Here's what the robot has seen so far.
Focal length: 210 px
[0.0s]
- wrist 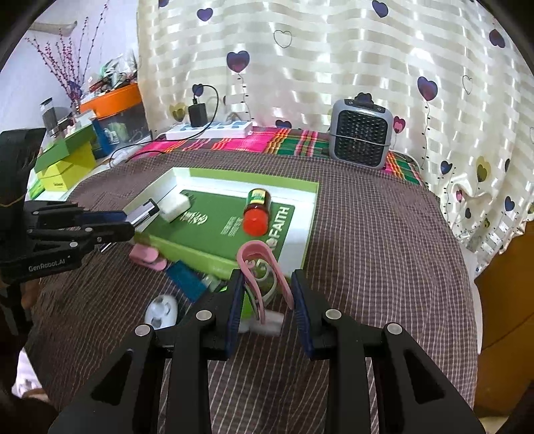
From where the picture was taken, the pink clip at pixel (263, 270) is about 5.0 inches away.
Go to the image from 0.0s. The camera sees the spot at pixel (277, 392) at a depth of 4.7 inches.
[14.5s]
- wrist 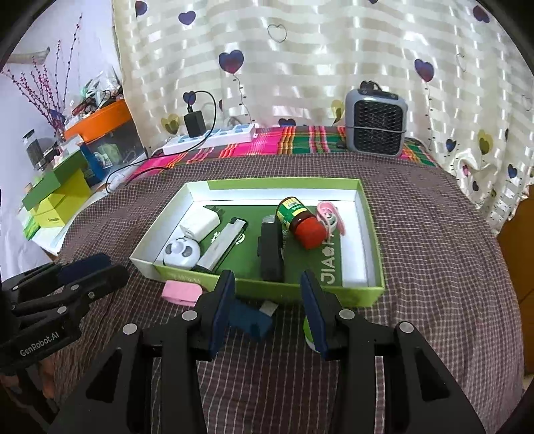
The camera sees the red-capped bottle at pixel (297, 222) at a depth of 7.8 inches.
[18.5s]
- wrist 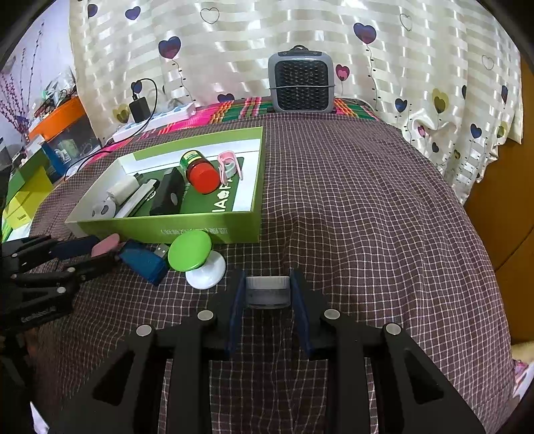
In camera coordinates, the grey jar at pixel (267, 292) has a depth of 4.4 inches.
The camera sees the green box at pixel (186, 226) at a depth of 5.8 inches.
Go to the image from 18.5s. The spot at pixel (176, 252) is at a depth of 5.1 inches.
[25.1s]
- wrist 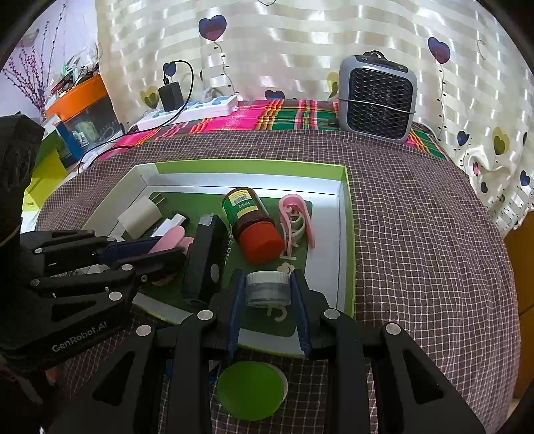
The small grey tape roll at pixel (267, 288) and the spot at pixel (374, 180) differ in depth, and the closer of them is the small grey tape roll at pixel (267, 288).
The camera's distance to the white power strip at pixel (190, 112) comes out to 14.7 inches.
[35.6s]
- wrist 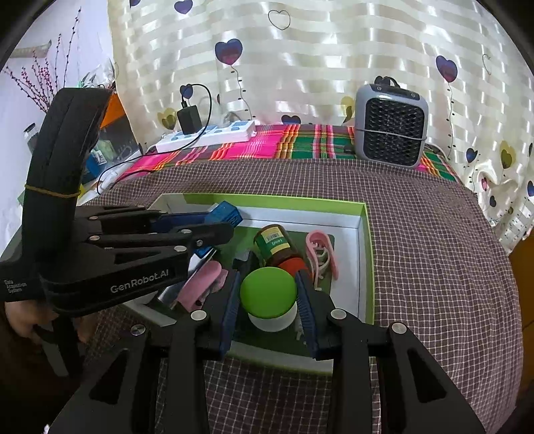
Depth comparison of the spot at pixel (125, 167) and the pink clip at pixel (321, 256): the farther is the spot at pixel (125, 167).
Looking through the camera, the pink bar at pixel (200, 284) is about 6.0 inches away.
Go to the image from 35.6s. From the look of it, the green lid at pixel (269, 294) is 4.4 inches from the camera.
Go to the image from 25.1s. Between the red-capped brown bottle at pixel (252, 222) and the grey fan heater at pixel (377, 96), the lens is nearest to the red-capped brown bottle.
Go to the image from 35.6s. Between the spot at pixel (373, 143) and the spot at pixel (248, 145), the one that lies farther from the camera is the spot at pixel (248, 145).
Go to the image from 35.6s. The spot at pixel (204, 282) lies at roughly 6.0 inches from the camera.
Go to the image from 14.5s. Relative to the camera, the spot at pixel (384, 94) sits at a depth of 10.1 inches.
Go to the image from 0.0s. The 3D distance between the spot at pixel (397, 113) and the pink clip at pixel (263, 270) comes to 21.2 inches.
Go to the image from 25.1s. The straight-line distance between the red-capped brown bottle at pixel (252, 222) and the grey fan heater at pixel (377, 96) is 9.8 inches.
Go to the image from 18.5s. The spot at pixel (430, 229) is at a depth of 5.8 inches.
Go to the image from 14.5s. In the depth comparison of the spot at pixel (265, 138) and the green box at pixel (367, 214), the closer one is the green box at pixel (367, 214).
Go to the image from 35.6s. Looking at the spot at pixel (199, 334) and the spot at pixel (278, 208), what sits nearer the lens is the spot at pixel (199, 334).
